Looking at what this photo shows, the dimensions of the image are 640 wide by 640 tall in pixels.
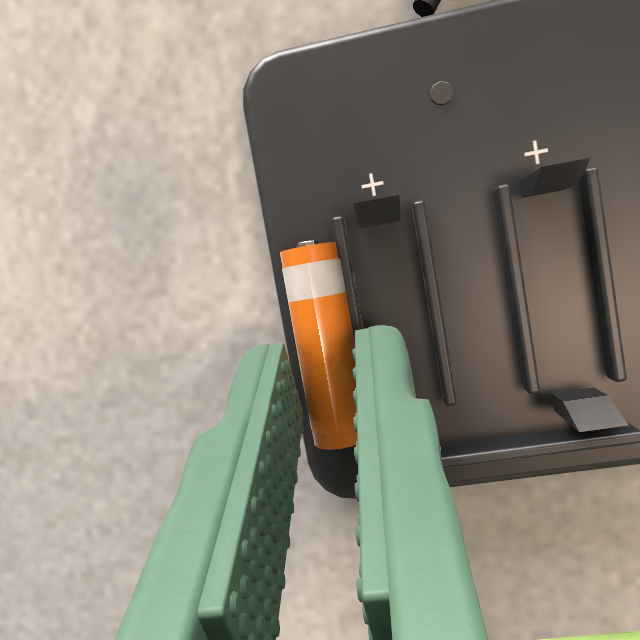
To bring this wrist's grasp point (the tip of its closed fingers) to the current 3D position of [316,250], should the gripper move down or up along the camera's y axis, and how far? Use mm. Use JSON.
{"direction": "up", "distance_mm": 23}

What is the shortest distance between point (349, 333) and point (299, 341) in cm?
1.2

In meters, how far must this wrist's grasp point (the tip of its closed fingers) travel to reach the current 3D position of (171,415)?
0.057

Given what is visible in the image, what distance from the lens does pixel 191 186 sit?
15.8cm

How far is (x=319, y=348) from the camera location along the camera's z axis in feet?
0.421

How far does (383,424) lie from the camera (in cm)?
9.0

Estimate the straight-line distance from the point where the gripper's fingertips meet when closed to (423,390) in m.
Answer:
0.027

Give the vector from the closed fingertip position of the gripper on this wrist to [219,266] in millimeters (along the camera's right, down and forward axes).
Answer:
(-32, -22, 14)

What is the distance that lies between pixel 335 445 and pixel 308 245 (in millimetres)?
48

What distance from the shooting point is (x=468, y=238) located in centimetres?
13.5

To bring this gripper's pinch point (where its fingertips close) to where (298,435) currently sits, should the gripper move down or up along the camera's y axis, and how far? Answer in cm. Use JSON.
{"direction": "down", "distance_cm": 2.0}

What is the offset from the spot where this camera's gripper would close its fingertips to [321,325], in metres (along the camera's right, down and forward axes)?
(-0.002, -0.005, -0.018)

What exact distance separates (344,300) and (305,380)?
22 mm

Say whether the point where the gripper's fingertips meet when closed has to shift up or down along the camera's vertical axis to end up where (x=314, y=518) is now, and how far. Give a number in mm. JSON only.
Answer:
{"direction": "down", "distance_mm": 53}

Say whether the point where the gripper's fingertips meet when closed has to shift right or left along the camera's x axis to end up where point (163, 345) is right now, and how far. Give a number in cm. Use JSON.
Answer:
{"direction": "left", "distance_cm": 5.0}

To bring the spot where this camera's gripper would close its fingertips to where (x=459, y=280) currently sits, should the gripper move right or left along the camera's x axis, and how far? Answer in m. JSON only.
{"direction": "right", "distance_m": 0.032}

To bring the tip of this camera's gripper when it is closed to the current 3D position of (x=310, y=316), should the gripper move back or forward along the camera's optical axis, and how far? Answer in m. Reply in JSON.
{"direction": "back", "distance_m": 0.018}

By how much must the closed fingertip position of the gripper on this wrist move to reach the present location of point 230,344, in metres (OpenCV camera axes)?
(-0.029, 0.001, 0.015)

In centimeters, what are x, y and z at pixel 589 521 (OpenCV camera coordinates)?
(7.7, 5.7, 15.4)

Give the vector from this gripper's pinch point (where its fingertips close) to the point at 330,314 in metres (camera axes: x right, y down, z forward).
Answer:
(0.000, -0.008, -0.018)
